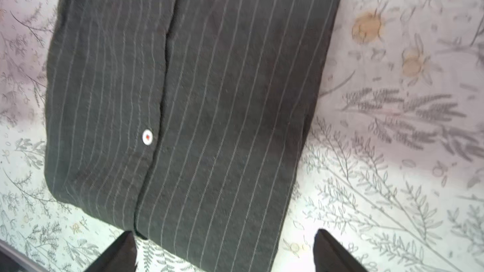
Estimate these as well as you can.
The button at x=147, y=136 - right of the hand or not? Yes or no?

no

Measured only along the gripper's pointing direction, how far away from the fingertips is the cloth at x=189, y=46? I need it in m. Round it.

It's 0.12 metres.

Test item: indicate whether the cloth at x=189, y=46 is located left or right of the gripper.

I'm going with left.

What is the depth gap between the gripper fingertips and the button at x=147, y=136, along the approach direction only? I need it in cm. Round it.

10 centimetres in the pointing direction.

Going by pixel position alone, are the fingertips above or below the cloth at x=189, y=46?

In the image, the fingertips are below the cloth at x=189, y=46.

